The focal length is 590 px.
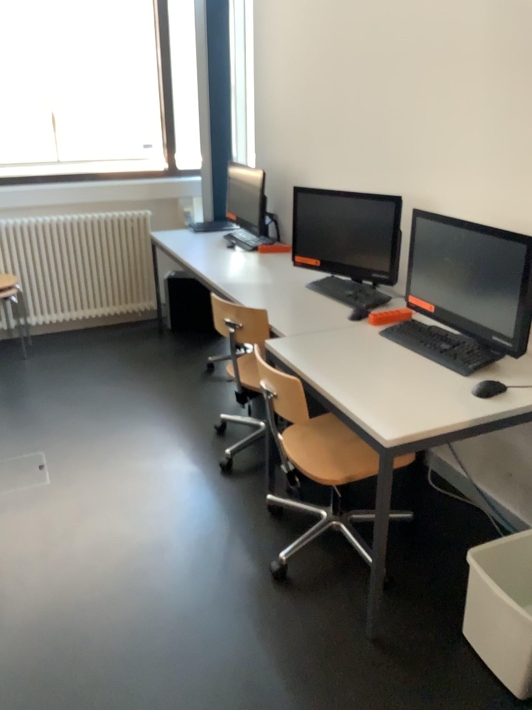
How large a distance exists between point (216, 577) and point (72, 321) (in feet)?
9.05

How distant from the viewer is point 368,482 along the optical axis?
2.47 m

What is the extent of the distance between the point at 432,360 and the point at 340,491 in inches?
29.5

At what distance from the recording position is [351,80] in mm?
2854

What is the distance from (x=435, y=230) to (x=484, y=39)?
679 millimetres

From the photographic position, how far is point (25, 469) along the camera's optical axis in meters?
2.75

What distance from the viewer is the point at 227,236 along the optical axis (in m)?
4.07

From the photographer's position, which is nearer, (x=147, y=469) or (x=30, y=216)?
(x=147, y=469)

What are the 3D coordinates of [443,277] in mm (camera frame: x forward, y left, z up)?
(2145, -644, 252)

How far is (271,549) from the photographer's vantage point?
7.38ft

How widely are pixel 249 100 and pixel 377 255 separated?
218 cm

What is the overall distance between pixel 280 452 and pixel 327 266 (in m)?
1.01

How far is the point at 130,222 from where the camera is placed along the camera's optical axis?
4348 millimetres

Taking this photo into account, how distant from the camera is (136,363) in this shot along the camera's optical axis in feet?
12.6

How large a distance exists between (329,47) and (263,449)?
2016mm

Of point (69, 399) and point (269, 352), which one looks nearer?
point (269, 352)

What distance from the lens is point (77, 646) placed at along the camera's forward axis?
1.85 meters

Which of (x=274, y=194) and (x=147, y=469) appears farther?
(x=274, y=194)

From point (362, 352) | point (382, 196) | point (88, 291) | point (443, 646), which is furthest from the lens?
point (88, 291)

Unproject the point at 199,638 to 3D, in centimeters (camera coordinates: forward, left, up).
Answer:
(187, 21, -91)

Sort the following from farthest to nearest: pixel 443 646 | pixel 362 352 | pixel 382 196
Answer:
pixel 382 196 → pixel 362 352 → pixel 443 646

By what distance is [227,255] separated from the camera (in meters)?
3.56

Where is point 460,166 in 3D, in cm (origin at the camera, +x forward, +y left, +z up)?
(229, -75, 70)
